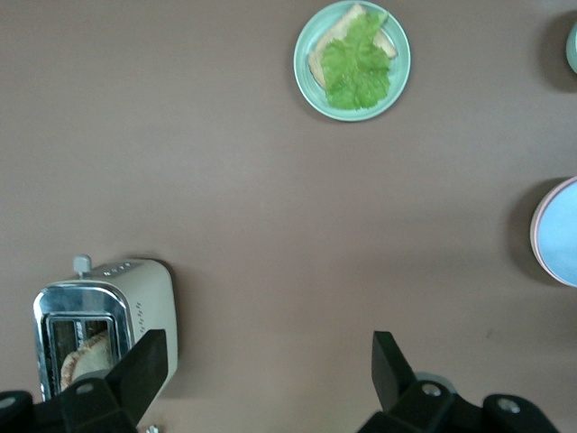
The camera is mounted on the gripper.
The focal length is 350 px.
Estimate how far from the lens the spot at pixel (1, 236) is. I need it in cm. Digits only. 68.9
What's the distance from my viewpoint to the toaster (cm)? Digits only. 53.5
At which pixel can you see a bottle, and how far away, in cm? not in this picture
